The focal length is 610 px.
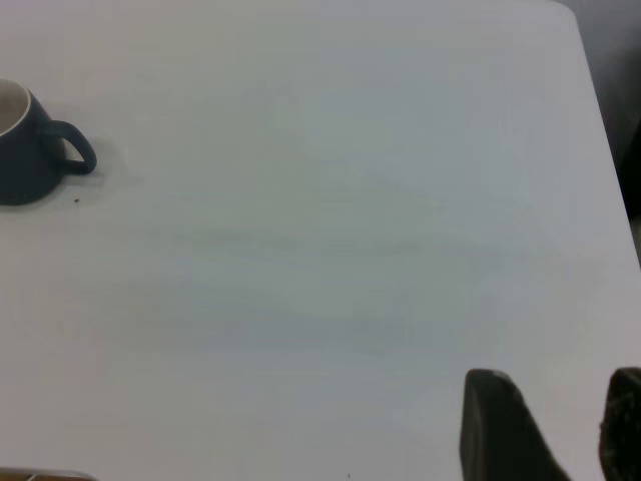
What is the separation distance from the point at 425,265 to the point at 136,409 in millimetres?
267

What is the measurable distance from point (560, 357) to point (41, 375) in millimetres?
412

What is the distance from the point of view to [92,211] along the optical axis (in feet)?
1.864

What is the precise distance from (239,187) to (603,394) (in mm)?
358

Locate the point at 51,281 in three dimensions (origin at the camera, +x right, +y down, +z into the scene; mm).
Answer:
(-227, 31, 529)

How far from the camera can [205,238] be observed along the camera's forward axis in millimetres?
552

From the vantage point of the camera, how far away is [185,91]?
0.652 metres

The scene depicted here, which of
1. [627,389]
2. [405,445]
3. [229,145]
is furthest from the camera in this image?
[229,145]

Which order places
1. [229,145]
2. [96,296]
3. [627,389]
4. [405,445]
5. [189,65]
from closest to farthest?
1. [627,389]
2. [405,445]
3. [96,296]
4. [229,145]
5. [189,65]

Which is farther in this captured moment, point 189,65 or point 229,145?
point 189,65

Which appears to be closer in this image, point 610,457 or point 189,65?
point 610,457

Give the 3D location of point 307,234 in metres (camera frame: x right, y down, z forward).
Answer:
(-0.006, -0.010, 0.555)

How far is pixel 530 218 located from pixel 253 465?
0.328 metres

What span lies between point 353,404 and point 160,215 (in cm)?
24.7

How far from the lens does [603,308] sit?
1.695ft

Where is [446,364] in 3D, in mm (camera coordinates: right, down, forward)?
(105, 95, 489)

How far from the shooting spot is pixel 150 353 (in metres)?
0.493

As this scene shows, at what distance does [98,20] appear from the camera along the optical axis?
2.335 feet

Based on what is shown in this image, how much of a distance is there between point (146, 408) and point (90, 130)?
302 mm

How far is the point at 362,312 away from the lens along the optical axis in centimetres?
51.3

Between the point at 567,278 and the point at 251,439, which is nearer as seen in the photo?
the point at 251,439

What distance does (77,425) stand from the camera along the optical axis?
463 millimetres

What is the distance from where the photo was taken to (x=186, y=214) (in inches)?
22.29
